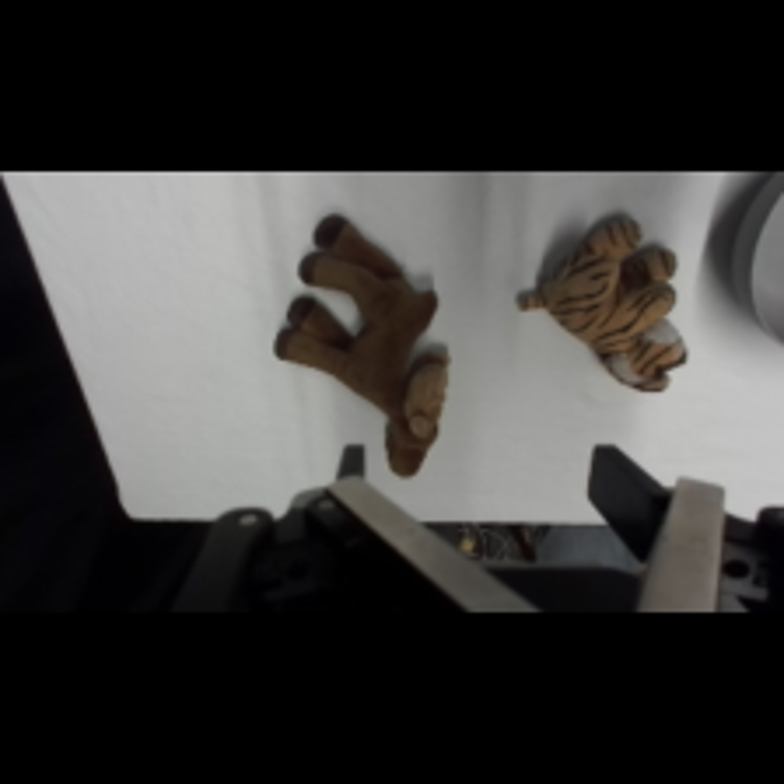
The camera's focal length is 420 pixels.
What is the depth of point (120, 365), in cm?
44.2
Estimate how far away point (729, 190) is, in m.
0.333
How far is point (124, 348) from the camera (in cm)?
43.4
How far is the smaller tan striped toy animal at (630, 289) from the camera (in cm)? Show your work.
Real size ≈ 9.9 cm
Endpoints: (589, 346), (664, 245)
Size in the image = √((664 - 589)² + (346 - 245)²) = 126 px
Distance from the camera = focal length × real size / size in the image = 420 × 9.9 / 126 = 33.0 cm
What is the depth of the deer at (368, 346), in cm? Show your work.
Real size ≈ 11.1 cm
Endpoints: (336, 379), (428, 287)
Size in the image = √((428 - 336)² + (379 - 287)²) = 130 px
Distance from the camera = focal length × real size / size in the image = 420 × 11.1 / 130 = 35.9 cm
